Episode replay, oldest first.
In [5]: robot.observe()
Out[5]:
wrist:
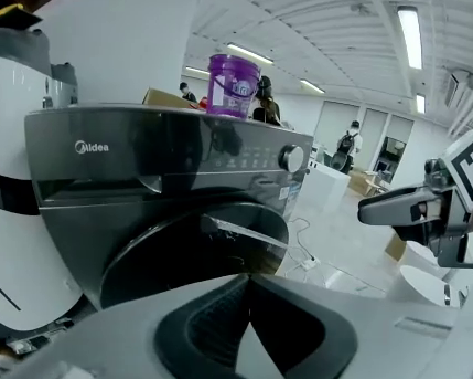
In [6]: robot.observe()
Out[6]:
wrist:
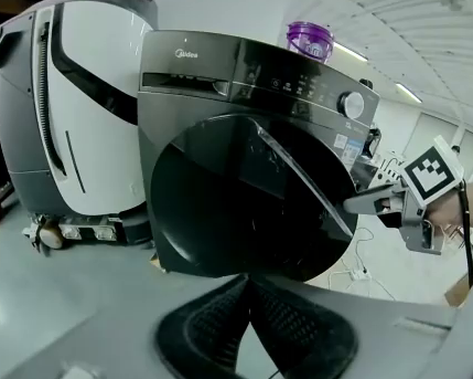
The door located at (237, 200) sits 0.40 meters from the camera.
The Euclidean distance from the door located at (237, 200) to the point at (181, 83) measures 0.28 meters.
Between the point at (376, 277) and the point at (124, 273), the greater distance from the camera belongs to the point at (376, 277).
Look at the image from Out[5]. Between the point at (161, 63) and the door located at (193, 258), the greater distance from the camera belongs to the point at (161, 63).
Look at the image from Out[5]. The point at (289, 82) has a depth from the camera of 4.82 meters.
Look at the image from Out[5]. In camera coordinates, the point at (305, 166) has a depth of 0.45 meters.
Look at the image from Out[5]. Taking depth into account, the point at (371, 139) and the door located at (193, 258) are 6.43 meters apart.
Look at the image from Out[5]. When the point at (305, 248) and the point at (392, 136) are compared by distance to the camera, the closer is the point at (305, 248).
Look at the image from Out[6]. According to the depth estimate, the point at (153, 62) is 0.28 meters from the camera.
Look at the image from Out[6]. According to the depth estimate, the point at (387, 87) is 3.32 meters from the camera.
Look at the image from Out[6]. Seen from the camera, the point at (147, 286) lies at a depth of 0.63 meters.
